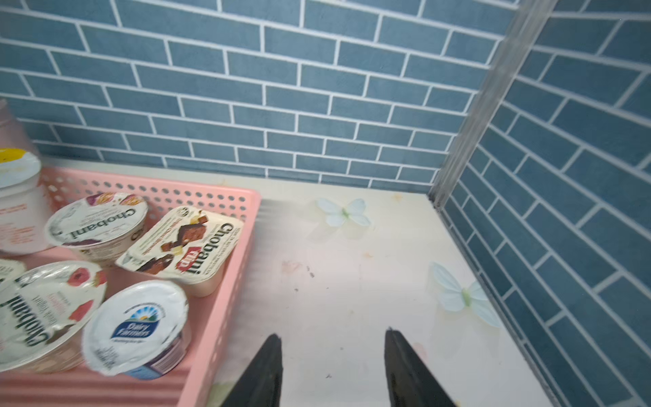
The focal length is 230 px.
Estimate depth: the small blue-white cup at (x=137, y=328). Use centimetres. Tell me briefly.
Answer: 20.4cm or so.
Who is nearer to the camera, the point at (x=366, y=386) or the point at (x=542, y=99)? Tell me briefly.
Answer: It's the point at (x=366, y=386).
How much distance separates the camera from the point at (x=152, y=175)? Use centimetres. Tell me briefly.
Answer: Around 46.7cm.
distance camera the point at (x=431, y=126)
Use centimetres. Tell me briefly.
Answer: That's 46.4cm.
